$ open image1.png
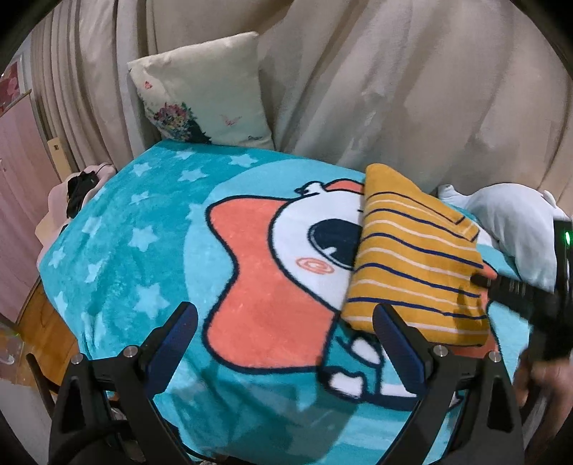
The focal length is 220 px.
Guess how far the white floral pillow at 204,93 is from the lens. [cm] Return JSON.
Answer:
{"value_cm": 33.7}
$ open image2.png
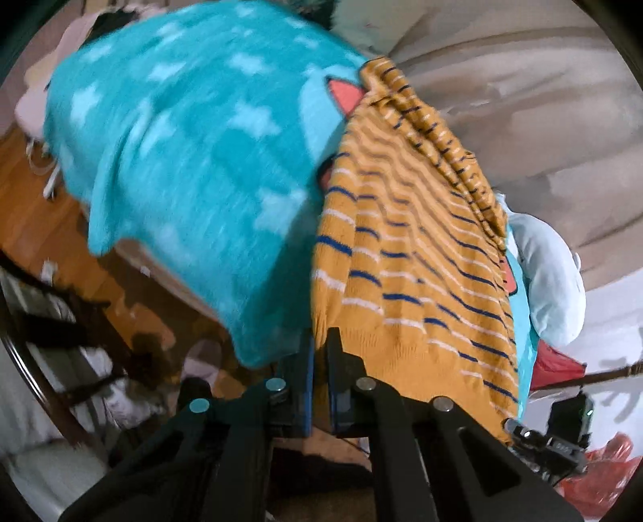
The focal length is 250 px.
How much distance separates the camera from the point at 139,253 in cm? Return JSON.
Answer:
{"value_cm": 24.5}
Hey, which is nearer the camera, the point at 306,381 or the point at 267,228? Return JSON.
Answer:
{"value": "point at 306,381"}
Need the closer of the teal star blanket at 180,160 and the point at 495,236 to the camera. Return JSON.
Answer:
{"value": "teal star blanket at 180,160"}
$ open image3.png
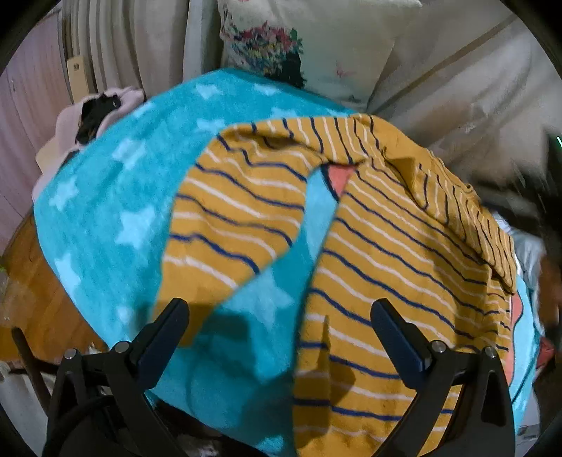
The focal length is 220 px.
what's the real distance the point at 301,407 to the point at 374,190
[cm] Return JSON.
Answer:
{"value_cm": 24.8}
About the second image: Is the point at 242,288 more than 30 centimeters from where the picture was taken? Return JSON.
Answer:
{"value": false}
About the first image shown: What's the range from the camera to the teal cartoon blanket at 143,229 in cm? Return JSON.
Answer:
{"value_cm": 31.3}
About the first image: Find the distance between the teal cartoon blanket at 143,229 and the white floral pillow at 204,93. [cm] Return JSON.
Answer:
{"value_cm": 28.0}
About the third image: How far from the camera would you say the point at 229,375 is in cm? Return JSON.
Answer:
{"value_cm": 13.5}
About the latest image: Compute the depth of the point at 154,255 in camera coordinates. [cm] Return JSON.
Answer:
{"value_cm": 16.5}
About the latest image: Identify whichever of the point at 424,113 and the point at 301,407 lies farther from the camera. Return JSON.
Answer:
{"value": "point at 424,113"}
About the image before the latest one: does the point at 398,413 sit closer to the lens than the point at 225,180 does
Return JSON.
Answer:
{"value": true}
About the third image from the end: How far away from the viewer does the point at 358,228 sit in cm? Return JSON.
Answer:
{"value_cm": 33.2}
